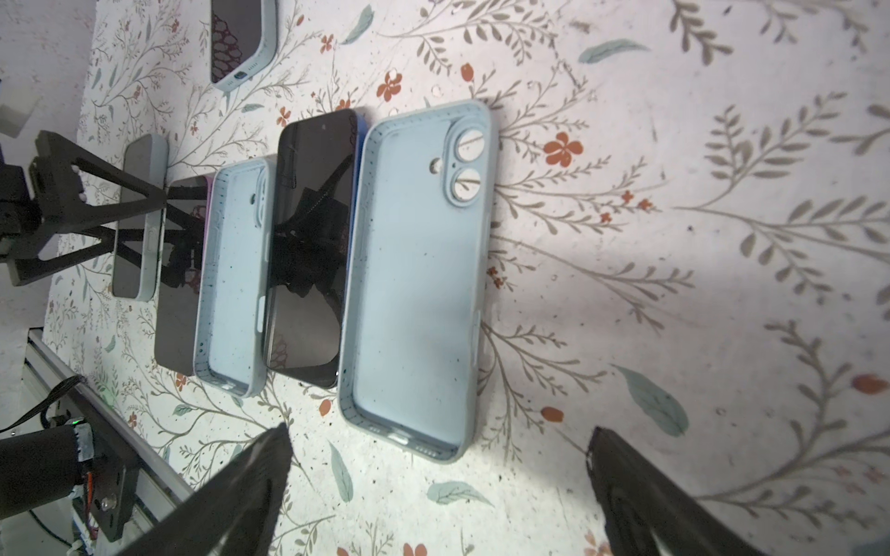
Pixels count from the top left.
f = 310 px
Toward the dark phone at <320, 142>, the phone case at <409, 344> must move in the image in this vertical direction: up.
Horizontally, the phone case at <409, 344> falls on this side of the gripper in the photo: left
In image coordinates, the gripper lies on the following side of the dark phone: right.
